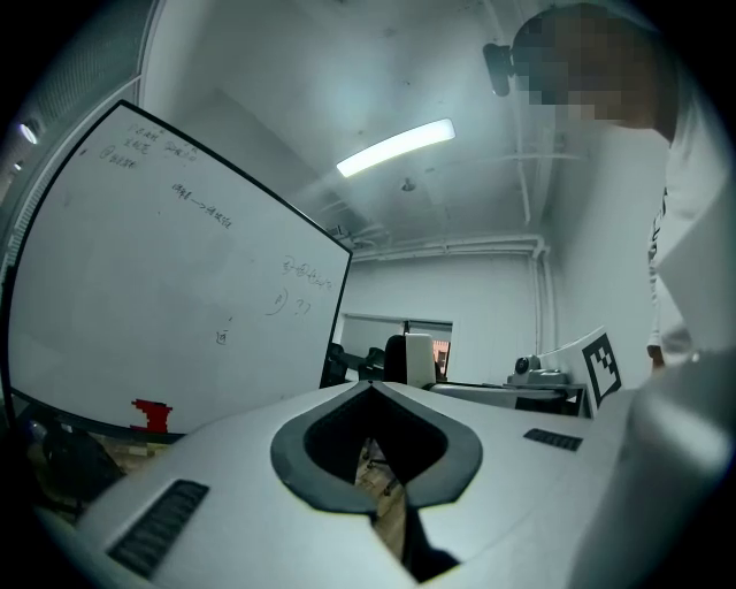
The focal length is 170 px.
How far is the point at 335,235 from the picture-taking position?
123.41 inches

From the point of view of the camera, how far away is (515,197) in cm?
182.5

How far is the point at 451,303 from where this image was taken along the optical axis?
2.469 meters

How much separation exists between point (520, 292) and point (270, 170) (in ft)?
13.016

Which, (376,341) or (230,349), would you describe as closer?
(230,349)

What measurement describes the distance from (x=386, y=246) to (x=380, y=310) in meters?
1.152

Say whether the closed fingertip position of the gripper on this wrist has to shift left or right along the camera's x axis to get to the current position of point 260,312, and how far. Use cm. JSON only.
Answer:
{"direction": "left", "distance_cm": 38.3}

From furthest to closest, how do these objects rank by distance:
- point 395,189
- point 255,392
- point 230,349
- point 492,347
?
point 395,189, point 492,347, point 255,392, point 230,349

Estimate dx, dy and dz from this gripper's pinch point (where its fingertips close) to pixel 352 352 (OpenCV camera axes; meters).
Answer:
(-0.311, 1.073, 3.135)

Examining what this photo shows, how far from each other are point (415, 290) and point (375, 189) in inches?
69.07

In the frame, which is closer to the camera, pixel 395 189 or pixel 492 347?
pixel 492 347

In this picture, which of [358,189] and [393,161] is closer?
[393,161]

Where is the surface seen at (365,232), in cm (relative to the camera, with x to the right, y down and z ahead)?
(-5.7, -115.9, 315.9)

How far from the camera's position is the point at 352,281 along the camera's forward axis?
3.603 meters

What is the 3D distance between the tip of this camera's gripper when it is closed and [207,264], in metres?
0.588

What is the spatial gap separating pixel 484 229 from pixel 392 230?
5.243 feet

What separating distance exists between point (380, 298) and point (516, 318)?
7.192 ft

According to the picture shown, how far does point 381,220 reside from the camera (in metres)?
2.936

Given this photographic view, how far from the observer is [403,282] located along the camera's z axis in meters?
3.010

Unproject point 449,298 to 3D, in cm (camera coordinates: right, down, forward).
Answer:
(123.7, 6.3, 251.0)

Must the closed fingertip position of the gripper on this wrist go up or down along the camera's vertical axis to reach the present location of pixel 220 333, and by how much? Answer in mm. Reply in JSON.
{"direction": "down", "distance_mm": 66}

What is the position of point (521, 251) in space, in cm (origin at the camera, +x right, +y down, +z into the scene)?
(219.9, -61.9, 197.6)

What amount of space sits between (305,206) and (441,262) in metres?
2.427

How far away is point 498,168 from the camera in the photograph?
63.91 inches

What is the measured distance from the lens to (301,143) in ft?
6.672

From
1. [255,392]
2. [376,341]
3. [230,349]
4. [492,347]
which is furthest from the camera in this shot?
[376,341]

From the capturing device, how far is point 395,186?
2.329 metres
